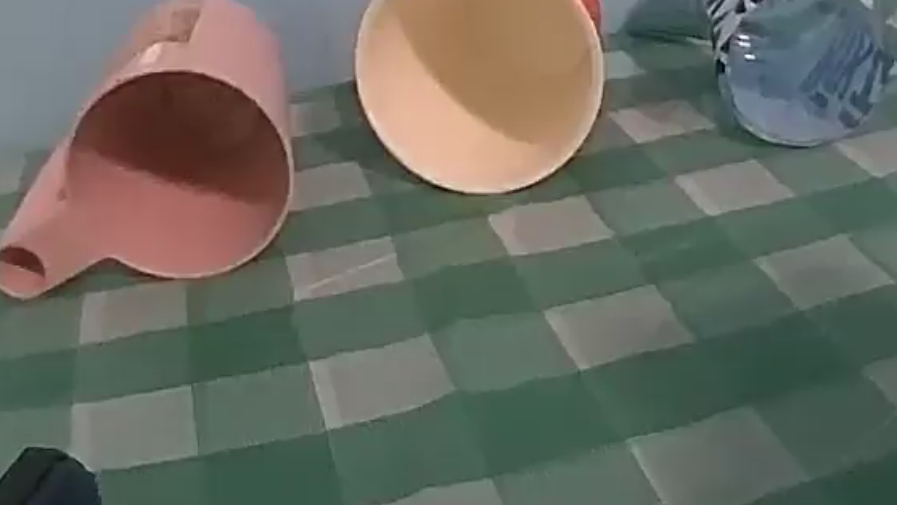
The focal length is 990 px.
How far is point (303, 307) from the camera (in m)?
0.305
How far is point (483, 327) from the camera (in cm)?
29.3
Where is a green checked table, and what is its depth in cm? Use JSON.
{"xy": [515, 451], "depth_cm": 24.6}
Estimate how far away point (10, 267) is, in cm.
31.3
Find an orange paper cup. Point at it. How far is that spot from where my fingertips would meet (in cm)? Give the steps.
Where the fingertips would meet: at (500, 422), depth: about 13.1 cm
Orange paper cup: at (483, 89), depth: about 38.8 cm
Forward = object depth - fingertip depth = 38.8 - 13.1 = 25.7 cm
Right of the fingertips: about -0.7 cm
Down from the fingertips: about -6.4 cm
Distance = sqrt(forward^2 + right^2 + down^2) = sqrt(25.7^2 + (-0.7)^2 + (-6.4)^2) = 26.5 cm
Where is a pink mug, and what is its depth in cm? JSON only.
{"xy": [177, 169], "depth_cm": 36.1}
